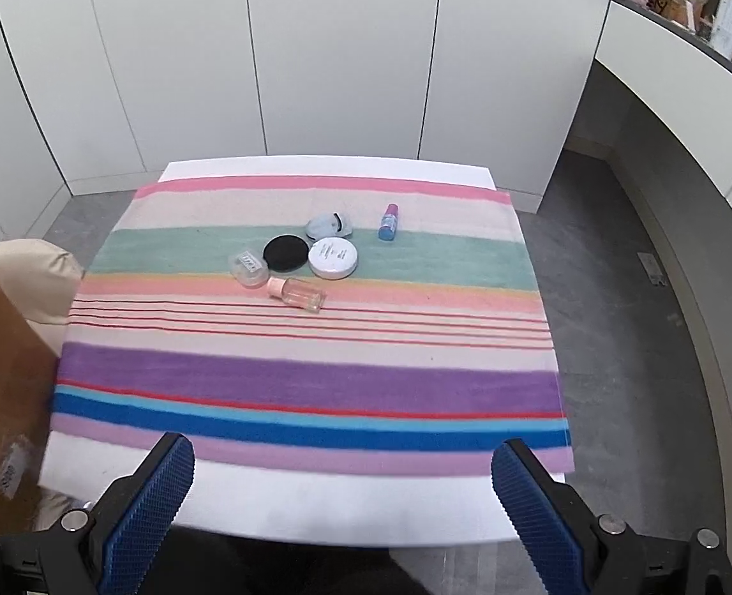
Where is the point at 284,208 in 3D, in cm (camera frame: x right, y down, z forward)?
(-10.9, -12.3, 52.2)

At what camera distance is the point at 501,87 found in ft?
3.024

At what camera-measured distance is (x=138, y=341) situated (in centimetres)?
38.6

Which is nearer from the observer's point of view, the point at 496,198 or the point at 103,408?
the point at 103,408

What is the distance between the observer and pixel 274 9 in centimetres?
77.9

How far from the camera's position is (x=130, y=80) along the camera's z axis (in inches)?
35.74

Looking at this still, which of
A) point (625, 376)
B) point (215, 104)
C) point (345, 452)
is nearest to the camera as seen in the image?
point (345, 452)

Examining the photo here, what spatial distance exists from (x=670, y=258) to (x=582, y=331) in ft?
2.035

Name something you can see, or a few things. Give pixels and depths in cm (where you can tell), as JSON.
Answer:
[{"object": "striped cloth", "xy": [313, 375], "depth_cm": 37.8}, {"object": "clear pink-capped bottle", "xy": [298, 293]}]

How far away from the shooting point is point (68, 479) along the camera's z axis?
0.284 m

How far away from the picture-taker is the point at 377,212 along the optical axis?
1.721ft

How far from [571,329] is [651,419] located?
353mm

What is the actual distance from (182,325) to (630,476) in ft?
3.301

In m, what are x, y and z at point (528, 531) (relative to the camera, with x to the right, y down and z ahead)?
(0.043, 0.059, 0.082)

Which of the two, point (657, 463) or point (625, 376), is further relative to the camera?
point (625, 376)

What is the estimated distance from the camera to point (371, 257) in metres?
0.475

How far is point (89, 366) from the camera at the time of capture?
36.2 cm

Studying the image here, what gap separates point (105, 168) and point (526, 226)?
1.504m
